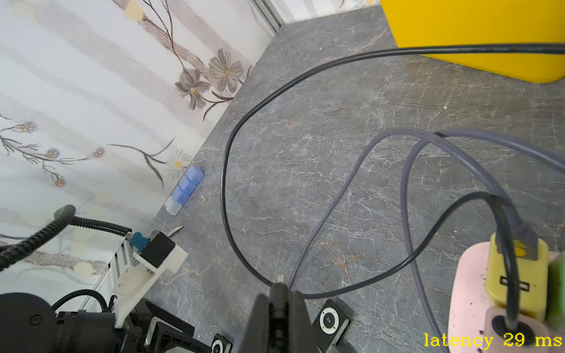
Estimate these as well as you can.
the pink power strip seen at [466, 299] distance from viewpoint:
0.194 m
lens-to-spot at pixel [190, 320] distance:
0.400 m
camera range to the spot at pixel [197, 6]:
0.614 m
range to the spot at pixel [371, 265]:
0.275 m
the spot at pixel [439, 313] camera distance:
0.224 m
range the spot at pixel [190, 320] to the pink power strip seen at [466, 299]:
0.379 m
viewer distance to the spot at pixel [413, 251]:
0.246 m
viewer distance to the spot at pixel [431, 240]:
0.251 m
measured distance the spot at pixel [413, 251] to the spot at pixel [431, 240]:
0.023 m
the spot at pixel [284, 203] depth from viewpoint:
0.388 m
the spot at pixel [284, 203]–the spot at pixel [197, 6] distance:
0.547 m
